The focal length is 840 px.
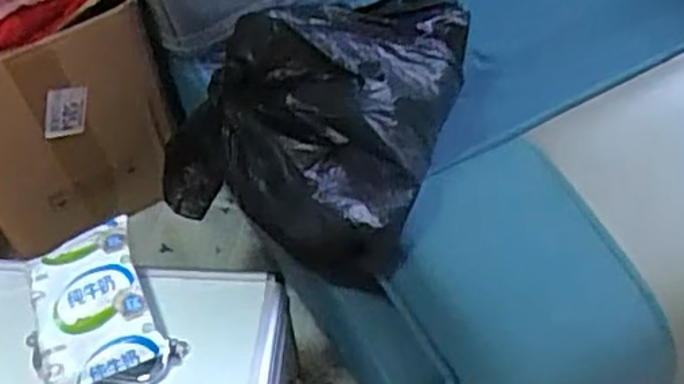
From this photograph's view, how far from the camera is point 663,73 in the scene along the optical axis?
80.7 centimetres

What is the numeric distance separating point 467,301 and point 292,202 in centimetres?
17.1

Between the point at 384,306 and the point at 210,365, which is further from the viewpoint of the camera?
the point at 384,306

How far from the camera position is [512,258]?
72.7cm

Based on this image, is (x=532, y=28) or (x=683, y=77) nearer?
(x=683, y=77)

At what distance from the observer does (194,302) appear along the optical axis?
0.71 meters

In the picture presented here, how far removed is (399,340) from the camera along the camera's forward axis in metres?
0.76

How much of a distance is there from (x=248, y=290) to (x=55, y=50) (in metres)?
0.30

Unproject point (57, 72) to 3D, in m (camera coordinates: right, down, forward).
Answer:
(-0.279, -0.118, 0.812)

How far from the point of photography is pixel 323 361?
34.28 inches

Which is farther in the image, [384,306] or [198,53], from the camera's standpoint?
[198,53]

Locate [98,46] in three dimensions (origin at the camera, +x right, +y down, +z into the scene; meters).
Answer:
(-0.239, -0.143, 0.813)

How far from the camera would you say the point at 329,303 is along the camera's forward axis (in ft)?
2.65

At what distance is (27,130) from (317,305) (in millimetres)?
347

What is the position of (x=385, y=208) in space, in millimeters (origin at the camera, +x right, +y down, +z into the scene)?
(35, 13, 681)

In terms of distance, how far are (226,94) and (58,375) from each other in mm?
276

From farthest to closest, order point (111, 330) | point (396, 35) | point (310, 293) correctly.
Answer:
point (310, 293)
point (396, 35)
point (111, 330)

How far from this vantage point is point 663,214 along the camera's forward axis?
2.600 feet

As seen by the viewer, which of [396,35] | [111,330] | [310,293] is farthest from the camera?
[310,293]

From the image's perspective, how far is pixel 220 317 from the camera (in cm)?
70.5

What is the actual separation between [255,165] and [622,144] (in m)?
0.34

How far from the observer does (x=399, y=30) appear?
0.75 meters

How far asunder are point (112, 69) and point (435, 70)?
335mm
